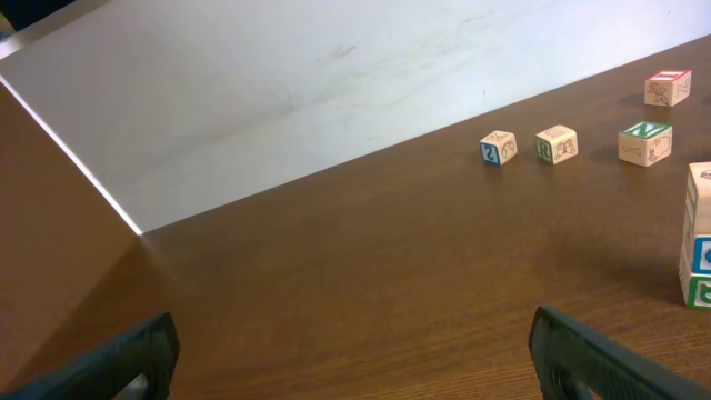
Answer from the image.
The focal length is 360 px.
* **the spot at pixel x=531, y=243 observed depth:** 322 mm
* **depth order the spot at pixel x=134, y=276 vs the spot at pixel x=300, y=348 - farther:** the spot at pixel x=134, y=276
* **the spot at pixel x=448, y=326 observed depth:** 284 mm
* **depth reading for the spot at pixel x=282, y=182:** 663 mm
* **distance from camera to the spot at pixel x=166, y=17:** 530 mm
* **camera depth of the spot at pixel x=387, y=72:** 560 mm
